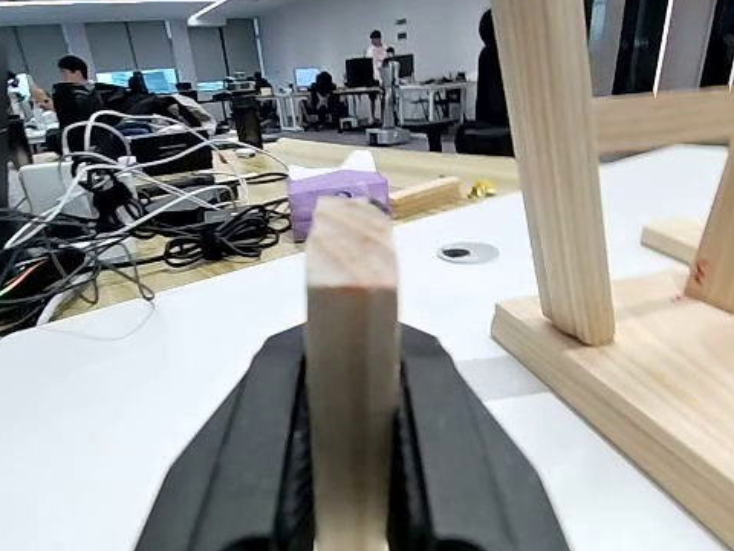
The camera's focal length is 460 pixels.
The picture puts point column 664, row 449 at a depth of 20 cm.
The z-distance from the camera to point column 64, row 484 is 22 cm.
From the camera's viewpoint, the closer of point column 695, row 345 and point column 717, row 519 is point column 717, row 519.
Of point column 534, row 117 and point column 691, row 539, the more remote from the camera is point column 534, row 117.
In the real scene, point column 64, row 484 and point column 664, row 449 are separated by 28 cm, point to point.
